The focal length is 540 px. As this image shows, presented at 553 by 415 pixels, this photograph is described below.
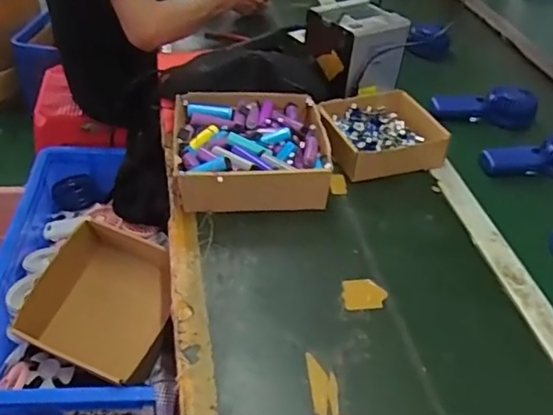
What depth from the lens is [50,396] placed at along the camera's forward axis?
69.9 centimetres

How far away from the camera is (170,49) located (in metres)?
1.10

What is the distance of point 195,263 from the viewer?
0.67 m

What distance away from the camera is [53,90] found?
50.05 inches

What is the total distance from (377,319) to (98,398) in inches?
15.03

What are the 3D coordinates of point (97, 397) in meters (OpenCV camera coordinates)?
(-0.237, 0.251, 0.702)

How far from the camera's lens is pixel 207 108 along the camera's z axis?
31.34 inches

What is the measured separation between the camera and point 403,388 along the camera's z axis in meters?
0.55

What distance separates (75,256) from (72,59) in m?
0.51

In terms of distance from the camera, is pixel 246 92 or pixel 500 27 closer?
pixel 246 92

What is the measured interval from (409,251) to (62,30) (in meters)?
0.82

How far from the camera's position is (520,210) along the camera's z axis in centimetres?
83.1

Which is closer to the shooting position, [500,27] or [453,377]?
[453,377]

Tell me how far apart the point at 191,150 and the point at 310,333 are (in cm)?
29.4

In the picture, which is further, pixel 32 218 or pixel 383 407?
pixel 32 218

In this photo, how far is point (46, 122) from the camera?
1257 millimetres

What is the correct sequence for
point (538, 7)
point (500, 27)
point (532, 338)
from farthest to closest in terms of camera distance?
point (538, 7)
point (500, 27)
point (532, 338)

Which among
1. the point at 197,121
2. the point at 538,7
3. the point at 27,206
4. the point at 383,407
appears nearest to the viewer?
the point at 383,407

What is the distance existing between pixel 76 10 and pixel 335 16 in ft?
1.64

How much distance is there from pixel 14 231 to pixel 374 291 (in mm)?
636

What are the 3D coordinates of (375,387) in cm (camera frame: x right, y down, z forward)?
(10.1, 18.4, 55.2)

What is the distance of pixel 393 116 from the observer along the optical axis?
0.89 metres

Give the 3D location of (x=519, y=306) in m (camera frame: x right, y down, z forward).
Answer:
(0.284, 0.116, 0.639)
